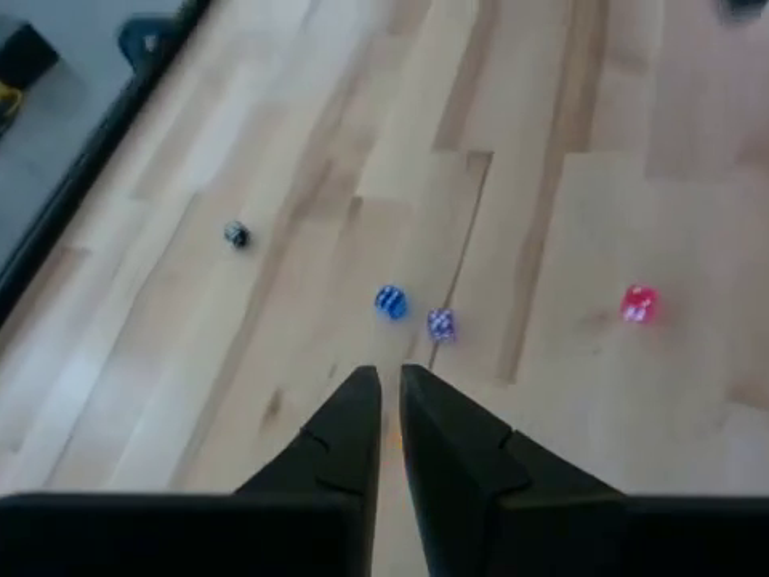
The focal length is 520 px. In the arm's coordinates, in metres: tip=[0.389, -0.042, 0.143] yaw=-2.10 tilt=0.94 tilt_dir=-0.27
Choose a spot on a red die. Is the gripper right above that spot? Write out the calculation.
Red die: pixel (638, 305)
Where the gripper would land: (480, 506)
Offset right in the image ≈ 0.088 m
Offset up in the image ≈ 0.086 m
Image right, in the arm's axes = (cos(yaw), sin(yaw)) = (cos(-2.10), sin(-2.10)) = (-0.505, -0.863)
Image up, in the arm's axes = (-sin(yaw), cos(yaw)) = (0.863, -0.505)
Move = offset right × image right + offset up × image up = 0.088 × (-0.505, -0.863) + 0.086 × (0.863, -0.505) = (0.030, -0.119) m
Goal = tip + move = (0.389, -0.042) + (0.030, -0.119) = (0.419, -0.161) m
Distance to move = √(0.030² + (-0.119)²) = 0.123 m
Lined up (within 0.02 m)? 0.123 ≥ 0.02, so no
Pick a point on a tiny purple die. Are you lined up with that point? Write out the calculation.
Tiny purple die: pixel (439, 318)
Where the gripper would land: (480, 506)
Offset right in the image ≈ -0.008 m
Offset up in the image ≈ 0.094 m
Image right, in the arm's axes = (cos(yaw), sin(yaw)) = (cos(-2.10), sin(-2.10)) = (-0.505, -0.863)
Image up, in the arm's axes = (-sin(yaw), cos(yaw)) = (0.863, -0.505)
Move = offset right × image right + offset up × image up = -0.008 × (-0.505, -0.863) + 0.094 × (0.863, -0.505) = (0.085, -0.041) m
Goal = tip + move = (0.389, -0.042) + (0.085, -0.041) = (0.474, -0.083) m
Distance to move = √(0.085² + (-0.041)²) = 0.094 m
Lined up (within 0.02 m)? 0.094 ≥ 0.02, so no
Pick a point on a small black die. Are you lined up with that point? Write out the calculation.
Small black die: pixel (236, 233)
Where the gripper would land: (480, 506)
Offset right in the image ≈ -0.143 m
Offset up in the image ≈ 0.185 m
Image right, in the arm's axes = (cos(yaw), sin(yaw)) = (cos(-2.10), sin(-2.10)) = (-0.505, -0.863)
Image up, in the arm's axes = (-sin(yaw), cos(yaw)) = (0.863, -0.505)
Move = offset right × image right + offset up × image up = -0.143 × (-0.505, -0.863) + 0.185 × (0.863, -0.505) = (0.232, 0.030) m
Goal = tip + move = (0.389, -0.042) + (0.232, 0.030) = (0.621, -0.012) m
Distance to move = √(0.232² + 0.030²) = 0.234 m
Lined up (within 0.02 m)? 0.234 ≥ 0.02, so no
